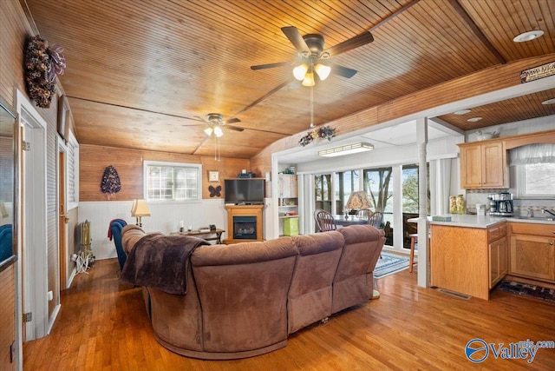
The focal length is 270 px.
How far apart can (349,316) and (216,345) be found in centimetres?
140

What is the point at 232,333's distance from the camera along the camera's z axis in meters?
2.15

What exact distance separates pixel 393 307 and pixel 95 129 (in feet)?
18.5

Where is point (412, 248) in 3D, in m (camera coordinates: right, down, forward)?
(2.19, 1.01, 4.34)

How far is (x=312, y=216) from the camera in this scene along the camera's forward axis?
8266mm

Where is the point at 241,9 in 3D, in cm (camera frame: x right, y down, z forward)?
(-27, -134, 204)

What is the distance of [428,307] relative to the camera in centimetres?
303

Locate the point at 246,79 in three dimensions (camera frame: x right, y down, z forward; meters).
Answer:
(-0.38, -1.29, 3.27)

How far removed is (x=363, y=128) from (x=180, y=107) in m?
2.88

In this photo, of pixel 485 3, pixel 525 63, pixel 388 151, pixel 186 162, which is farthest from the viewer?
pixel 186 162

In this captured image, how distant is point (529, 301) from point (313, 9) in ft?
13.0

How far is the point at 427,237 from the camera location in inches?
143

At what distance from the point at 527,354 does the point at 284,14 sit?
11.0 feet

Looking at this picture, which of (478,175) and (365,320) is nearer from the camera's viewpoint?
(365,320)

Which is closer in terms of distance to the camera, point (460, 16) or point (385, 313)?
point (460, 16)

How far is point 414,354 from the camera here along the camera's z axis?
7.04 ft

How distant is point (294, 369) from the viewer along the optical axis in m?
1.99

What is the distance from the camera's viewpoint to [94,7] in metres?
2.02

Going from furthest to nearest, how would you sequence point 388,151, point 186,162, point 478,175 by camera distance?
point 186,162
point 388,151
point 478,175

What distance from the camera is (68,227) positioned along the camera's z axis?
3.89 m

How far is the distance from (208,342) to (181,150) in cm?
530

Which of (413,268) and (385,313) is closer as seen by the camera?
(385,313)

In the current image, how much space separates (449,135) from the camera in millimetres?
4949
